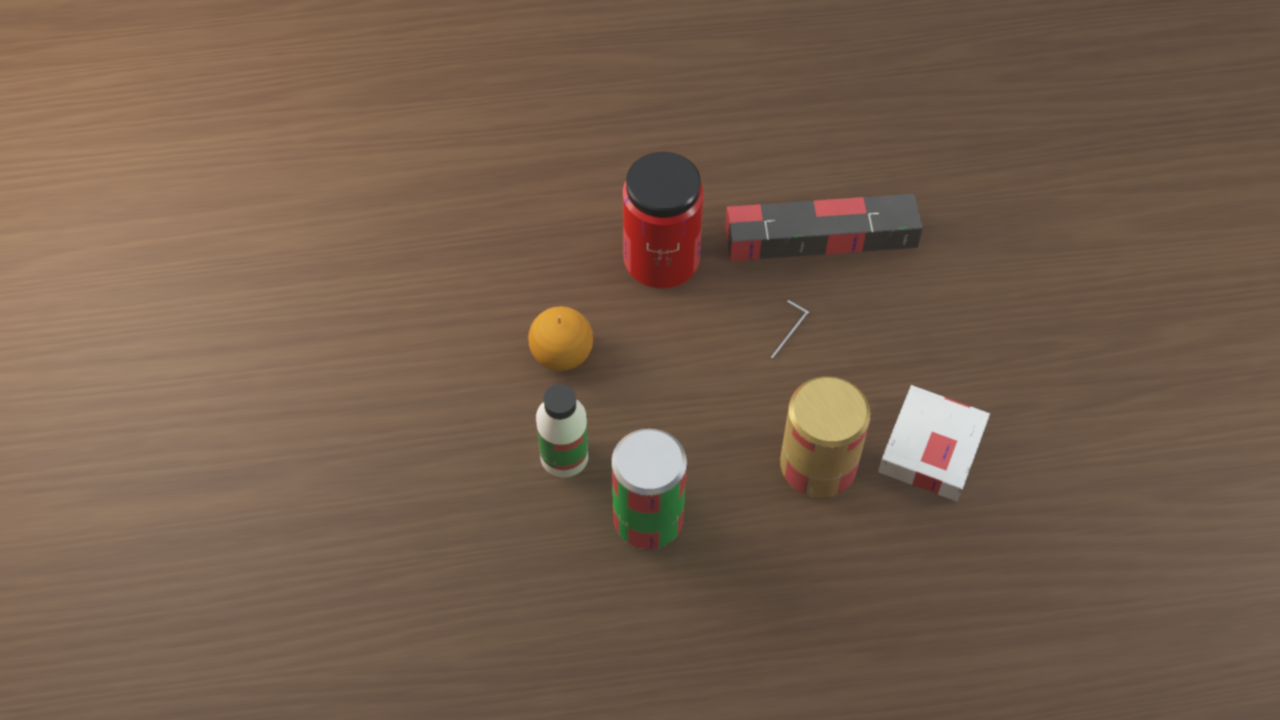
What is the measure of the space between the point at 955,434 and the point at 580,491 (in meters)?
0.363

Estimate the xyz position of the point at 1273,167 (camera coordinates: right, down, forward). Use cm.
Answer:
(68.7, -20.9, 174.1)

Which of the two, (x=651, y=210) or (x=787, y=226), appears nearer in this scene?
(x=651, y=210)

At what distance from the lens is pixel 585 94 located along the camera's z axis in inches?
70.57

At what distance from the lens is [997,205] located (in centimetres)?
171.4

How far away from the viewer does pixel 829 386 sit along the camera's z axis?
147.0 centimetres

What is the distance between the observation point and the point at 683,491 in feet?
4.743

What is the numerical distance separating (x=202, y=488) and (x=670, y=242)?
51.0cm

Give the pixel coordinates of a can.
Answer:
[824,436]

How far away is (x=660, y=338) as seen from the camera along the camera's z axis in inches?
64.01

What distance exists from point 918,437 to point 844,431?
12.2 centimetres

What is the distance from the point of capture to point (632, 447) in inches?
56.01

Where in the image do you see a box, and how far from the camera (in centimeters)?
(823, 227), 165.4 centimeters

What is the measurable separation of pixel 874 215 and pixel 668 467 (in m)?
0.411

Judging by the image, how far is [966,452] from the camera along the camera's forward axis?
1527 mm

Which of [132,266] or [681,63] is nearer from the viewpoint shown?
[132,266]

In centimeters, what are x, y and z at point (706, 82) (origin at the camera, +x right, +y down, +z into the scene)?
(7.5, -31.1, 180.2)

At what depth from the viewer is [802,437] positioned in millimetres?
1448

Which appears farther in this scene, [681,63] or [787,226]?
[681,63]
